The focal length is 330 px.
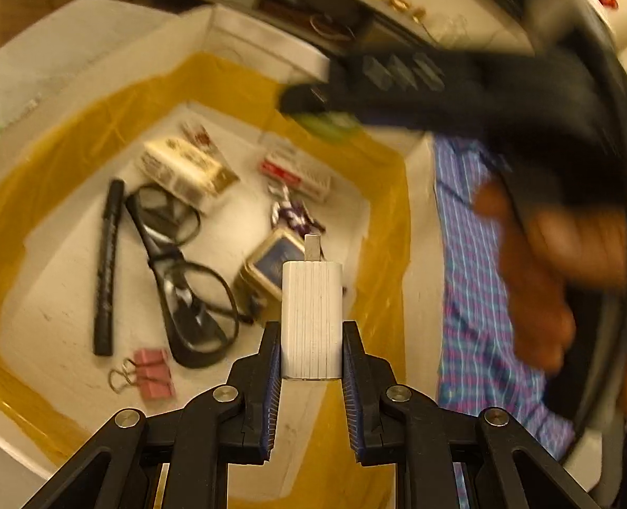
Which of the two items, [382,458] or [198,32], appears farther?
[198,32]

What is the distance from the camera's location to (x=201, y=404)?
0.240 feet

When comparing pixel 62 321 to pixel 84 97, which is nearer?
pixel 84 97

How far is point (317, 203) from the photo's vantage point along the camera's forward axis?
1.031ft

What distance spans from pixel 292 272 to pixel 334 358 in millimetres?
33

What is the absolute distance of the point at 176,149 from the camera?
0.225 meters

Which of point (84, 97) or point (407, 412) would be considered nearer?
point (407, 412)

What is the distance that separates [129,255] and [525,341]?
24.2 cm

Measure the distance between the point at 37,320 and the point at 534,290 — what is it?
0.270m

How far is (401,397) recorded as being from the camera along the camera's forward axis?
0.254 ft

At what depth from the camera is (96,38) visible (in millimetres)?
286

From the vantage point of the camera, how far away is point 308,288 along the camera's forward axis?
111mm

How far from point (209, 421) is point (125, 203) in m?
0.207

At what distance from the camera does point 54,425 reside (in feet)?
0.421

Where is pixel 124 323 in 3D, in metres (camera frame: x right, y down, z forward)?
(-0.125, 0.047, 0.186)

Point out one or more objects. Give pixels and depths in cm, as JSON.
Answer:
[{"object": "white ribbed charger plug", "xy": [312, 313], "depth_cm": 10.9}]

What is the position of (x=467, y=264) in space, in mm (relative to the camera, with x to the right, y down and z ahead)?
(204, 14, 398)

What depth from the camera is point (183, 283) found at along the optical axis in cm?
20.5
